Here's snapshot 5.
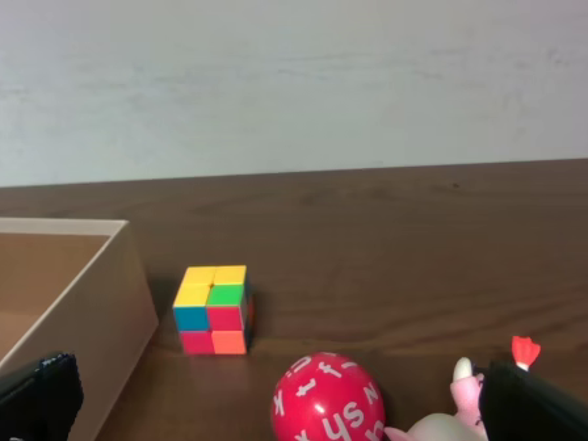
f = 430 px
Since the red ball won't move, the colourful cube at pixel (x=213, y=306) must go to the right in the image to meet it.
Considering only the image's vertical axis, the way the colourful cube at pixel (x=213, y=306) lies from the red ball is up.
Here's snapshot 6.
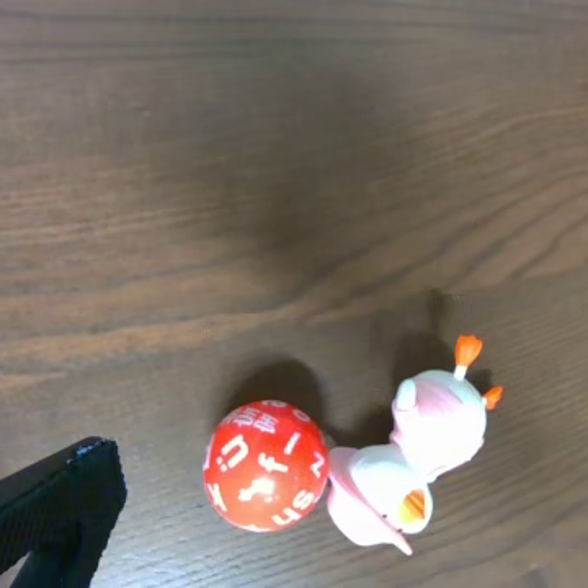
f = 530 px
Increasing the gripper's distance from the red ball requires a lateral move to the right.
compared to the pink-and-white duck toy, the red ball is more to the left in this shot.
